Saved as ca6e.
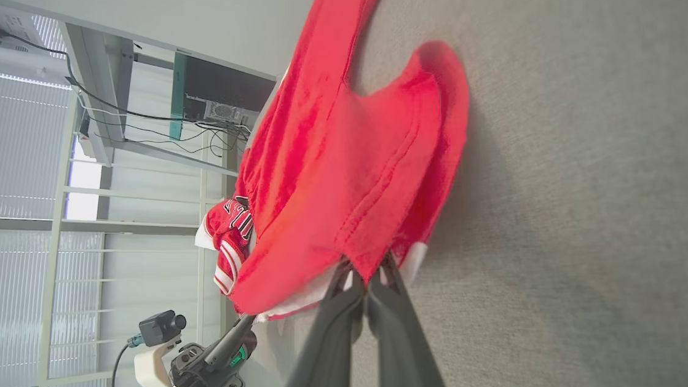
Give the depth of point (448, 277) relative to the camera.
Roughly 0.154 meters.
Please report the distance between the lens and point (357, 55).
Roughly 0.255 meters.
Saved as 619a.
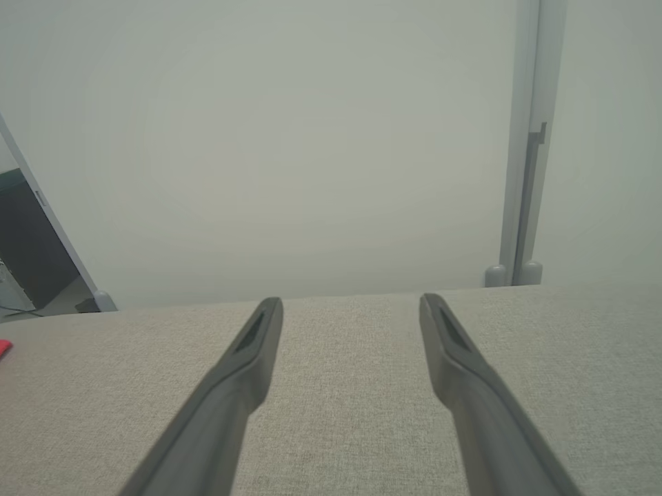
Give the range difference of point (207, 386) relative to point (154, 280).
Roughly -0.714 meters.
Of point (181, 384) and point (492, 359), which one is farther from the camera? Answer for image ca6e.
Point (181, 384).
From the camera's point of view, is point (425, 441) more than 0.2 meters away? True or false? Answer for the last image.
True.
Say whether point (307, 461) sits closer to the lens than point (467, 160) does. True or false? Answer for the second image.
True.
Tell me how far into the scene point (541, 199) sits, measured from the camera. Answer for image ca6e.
Roughly 0.119 meters.
